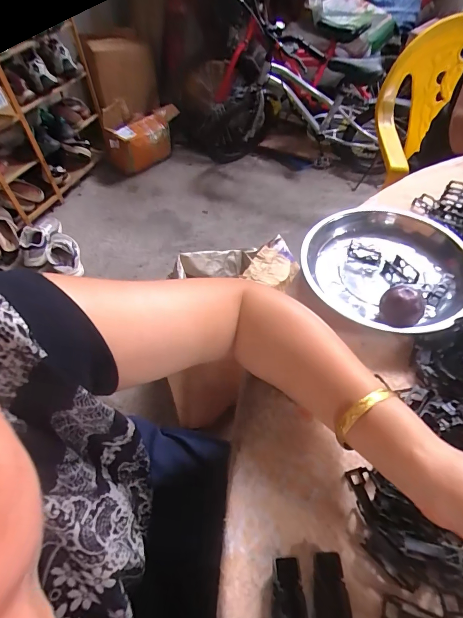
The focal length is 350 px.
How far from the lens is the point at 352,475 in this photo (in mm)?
291

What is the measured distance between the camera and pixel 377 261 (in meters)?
0.431

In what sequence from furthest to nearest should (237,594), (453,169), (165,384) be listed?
(165,384) → (453,169) → (237,594)

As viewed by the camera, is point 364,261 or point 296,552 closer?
point 296,552

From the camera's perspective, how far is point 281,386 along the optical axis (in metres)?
0.308

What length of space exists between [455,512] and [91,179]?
1.765 meters

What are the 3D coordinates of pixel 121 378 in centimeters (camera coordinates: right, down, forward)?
(-8.2, 5.2, 25.9)

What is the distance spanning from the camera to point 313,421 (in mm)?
318

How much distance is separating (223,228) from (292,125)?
0.731 m

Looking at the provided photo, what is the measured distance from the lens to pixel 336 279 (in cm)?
42.7

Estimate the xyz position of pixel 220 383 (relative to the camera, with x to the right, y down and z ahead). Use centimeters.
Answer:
(-3.3, 21.4, 100.4)

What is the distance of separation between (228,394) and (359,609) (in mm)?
769

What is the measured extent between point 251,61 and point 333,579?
167.1cm

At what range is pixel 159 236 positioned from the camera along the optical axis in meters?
1.574

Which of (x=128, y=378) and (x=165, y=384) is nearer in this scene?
(x=128, y=378)

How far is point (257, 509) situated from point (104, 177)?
1.632m

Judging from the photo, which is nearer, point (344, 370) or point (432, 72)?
point (344, 370)

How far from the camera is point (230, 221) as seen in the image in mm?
1588

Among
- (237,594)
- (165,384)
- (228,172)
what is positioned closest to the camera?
(237,594)

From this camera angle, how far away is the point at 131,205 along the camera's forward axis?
1591mm

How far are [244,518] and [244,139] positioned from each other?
1750mm

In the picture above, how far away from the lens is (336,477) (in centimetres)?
29.1

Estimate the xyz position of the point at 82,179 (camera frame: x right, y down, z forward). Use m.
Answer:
(-0.696, -0.602, 1.630)
